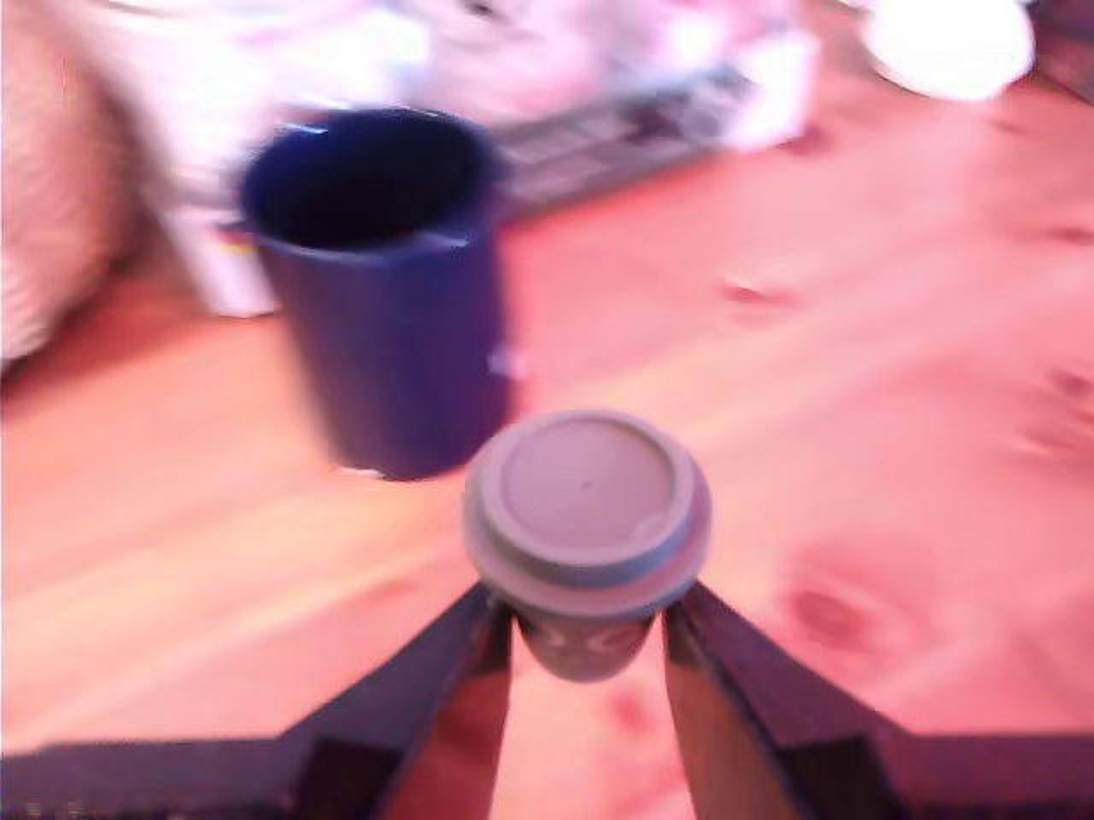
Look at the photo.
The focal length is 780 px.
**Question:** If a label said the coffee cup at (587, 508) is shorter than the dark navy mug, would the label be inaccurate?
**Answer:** no

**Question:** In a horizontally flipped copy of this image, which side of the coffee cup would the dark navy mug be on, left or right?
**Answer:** right

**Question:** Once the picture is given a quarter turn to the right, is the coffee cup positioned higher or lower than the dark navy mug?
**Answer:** lower

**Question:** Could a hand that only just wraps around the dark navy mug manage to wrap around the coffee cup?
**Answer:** yes

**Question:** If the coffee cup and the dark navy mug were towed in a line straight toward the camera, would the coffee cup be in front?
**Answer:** yes

